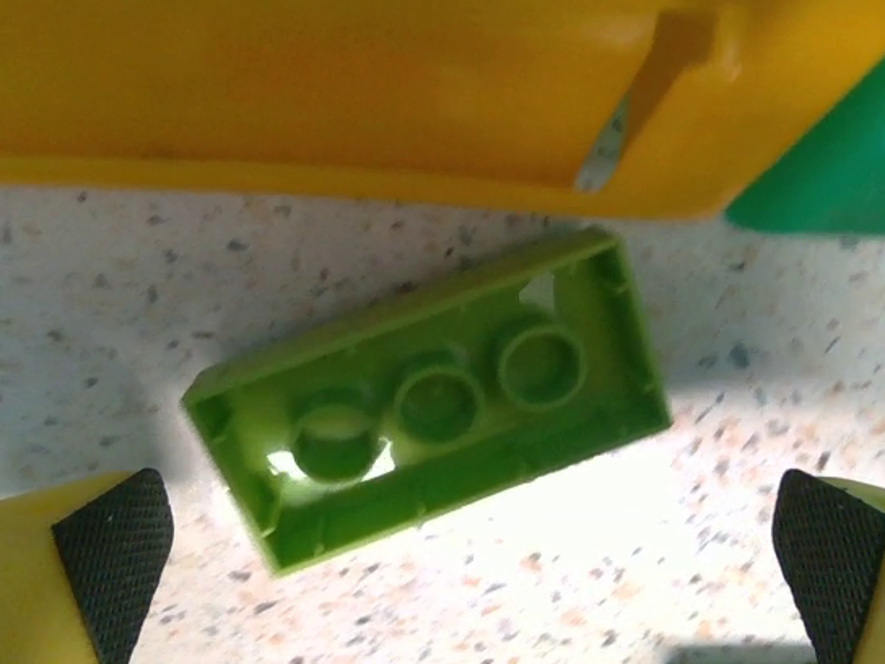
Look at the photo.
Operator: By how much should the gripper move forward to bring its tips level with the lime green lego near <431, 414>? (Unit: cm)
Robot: 1 cm along the approach axis.
